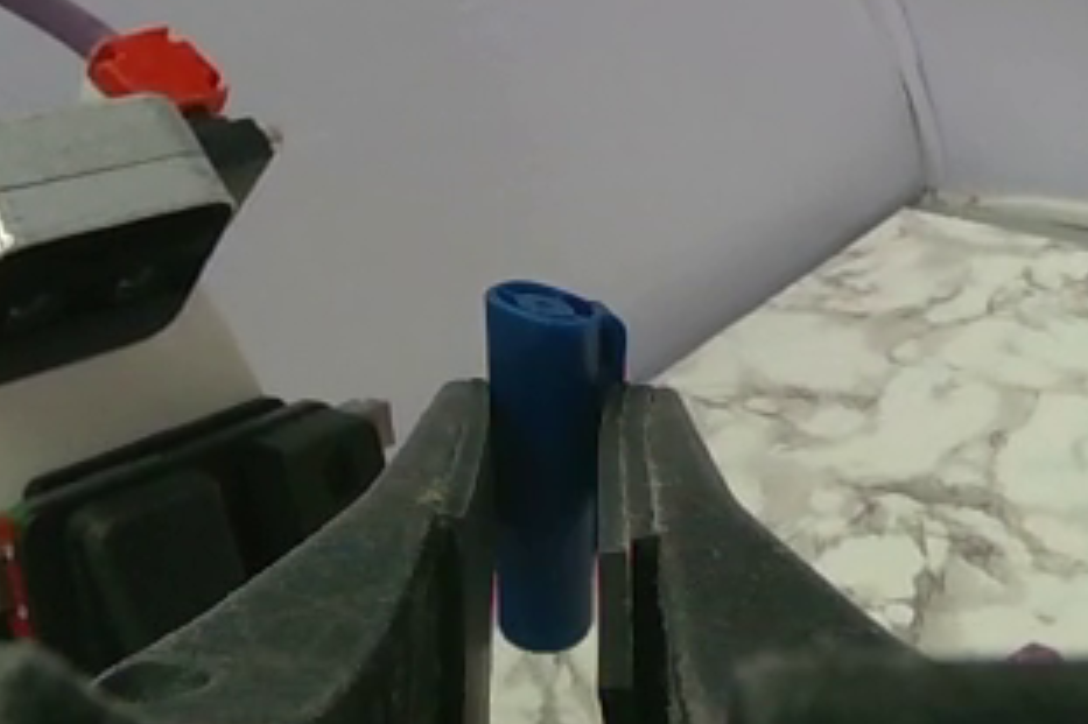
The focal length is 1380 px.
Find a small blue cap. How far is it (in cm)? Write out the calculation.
Position in the image: (544, 505)
Edges: (556, 288), (556, 652)
Size in pixels = 652 − 288 = 364 px
Physical size ≈ 4.2 cm
Depth = focal length × physical size / size in pixels = 1380 × 4.2 / 364 = 15.9 cm
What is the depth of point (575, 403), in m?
0.144
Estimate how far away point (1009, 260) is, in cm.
80.5
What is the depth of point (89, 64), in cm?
23.8
